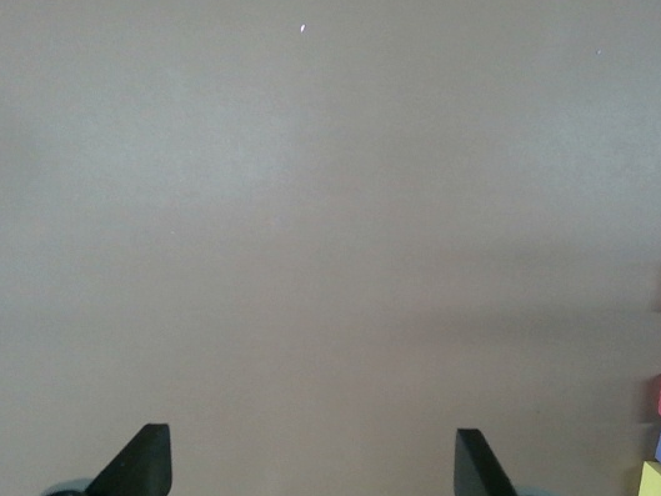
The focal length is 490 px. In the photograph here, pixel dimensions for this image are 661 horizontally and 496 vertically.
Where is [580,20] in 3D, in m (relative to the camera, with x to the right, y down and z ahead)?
(0.301, -0.274, 0.583)

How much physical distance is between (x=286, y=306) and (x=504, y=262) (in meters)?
0.291

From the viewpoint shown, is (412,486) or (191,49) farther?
(412,486)

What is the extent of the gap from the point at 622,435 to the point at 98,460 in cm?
74.3

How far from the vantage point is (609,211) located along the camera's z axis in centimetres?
60.7

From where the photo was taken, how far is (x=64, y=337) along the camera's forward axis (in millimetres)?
672

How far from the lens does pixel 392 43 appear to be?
23.63 inches

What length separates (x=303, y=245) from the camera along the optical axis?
637 mm

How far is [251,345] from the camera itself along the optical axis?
2.155 ft

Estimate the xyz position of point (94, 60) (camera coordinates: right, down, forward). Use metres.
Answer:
(-0.297, -0.235, 0.625)

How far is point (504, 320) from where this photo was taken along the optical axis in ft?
2.072

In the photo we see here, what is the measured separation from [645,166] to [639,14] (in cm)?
18.0

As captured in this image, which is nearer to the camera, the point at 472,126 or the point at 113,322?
the point at 472,126

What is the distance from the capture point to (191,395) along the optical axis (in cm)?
67.0

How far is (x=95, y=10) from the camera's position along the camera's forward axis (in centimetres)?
61.8

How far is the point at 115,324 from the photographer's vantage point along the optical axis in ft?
2.182

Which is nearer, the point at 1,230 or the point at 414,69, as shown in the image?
the point at 414,69

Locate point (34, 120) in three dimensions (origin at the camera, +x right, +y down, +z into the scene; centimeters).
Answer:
(-38.2, -16.4, 63.9)

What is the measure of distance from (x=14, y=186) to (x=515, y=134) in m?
0.653

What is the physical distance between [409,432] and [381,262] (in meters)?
0.242

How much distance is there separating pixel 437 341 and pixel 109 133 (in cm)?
50.8
